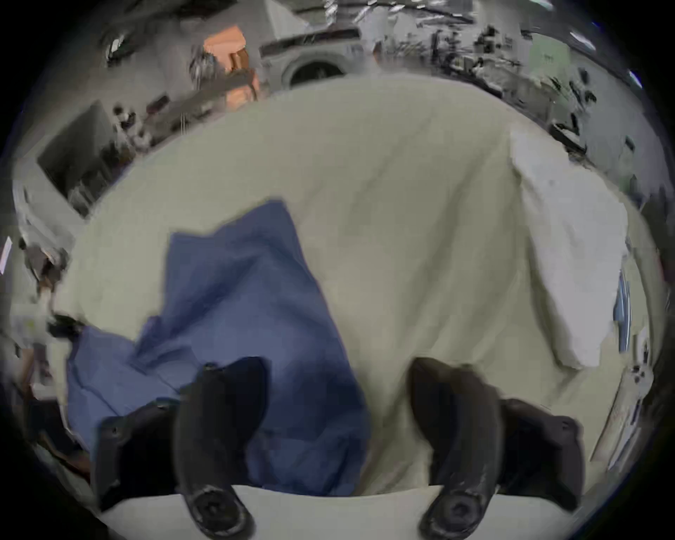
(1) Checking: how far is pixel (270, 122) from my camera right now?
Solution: 27.5 cm
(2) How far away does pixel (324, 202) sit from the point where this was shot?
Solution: 15.9 cm
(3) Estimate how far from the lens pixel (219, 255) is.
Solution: 14.6 cm
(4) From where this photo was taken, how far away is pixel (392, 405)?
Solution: 8.8 cm
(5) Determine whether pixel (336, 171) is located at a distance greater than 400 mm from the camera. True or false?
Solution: False
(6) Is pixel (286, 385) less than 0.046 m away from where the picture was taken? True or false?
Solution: False
